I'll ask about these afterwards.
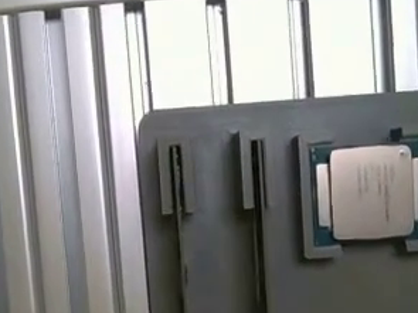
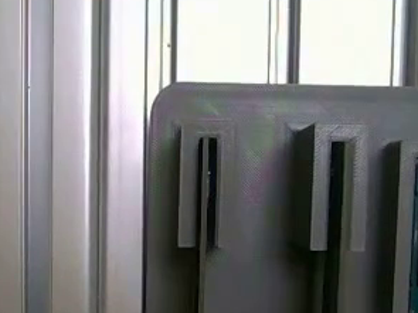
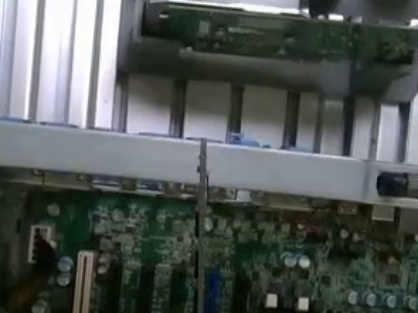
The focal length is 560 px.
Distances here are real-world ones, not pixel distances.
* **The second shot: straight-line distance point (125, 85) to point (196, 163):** 4.2 centimeters
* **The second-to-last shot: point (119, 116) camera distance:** 18.3 centimeters
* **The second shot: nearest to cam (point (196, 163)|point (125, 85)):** point (196, 163)
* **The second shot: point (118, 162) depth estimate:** 18.2 centimeters
